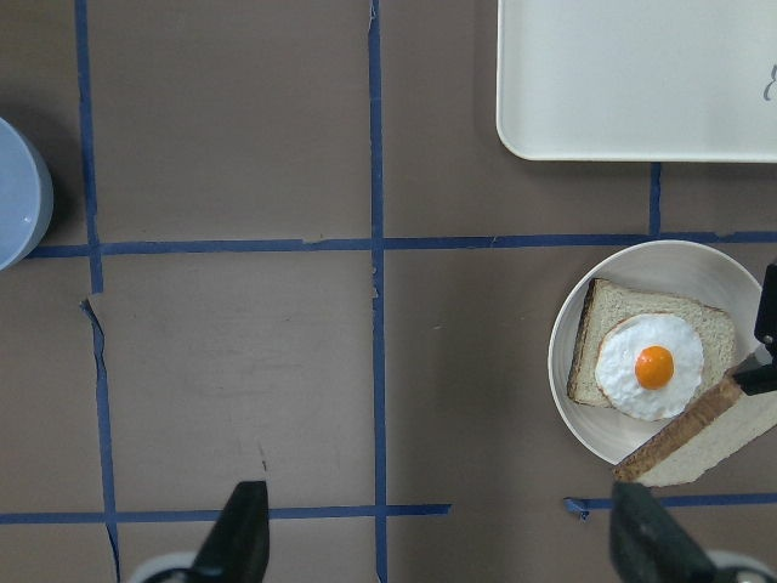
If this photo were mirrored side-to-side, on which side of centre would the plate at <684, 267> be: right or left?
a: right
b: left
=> b
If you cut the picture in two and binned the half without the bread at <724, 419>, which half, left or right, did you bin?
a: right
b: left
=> b
